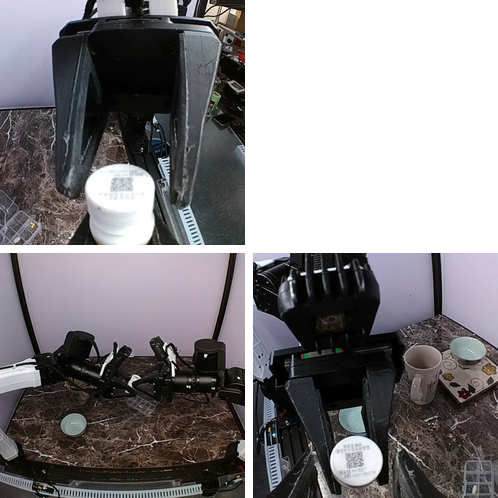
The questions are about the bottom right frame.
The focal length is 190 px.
left or right the mug near (x=423, y=373): Right
distance, fingertips to the cap near (x=356, y=461): 10 millimetres
viewer distance to the mug near (x=423, y=373): 409 millimetres
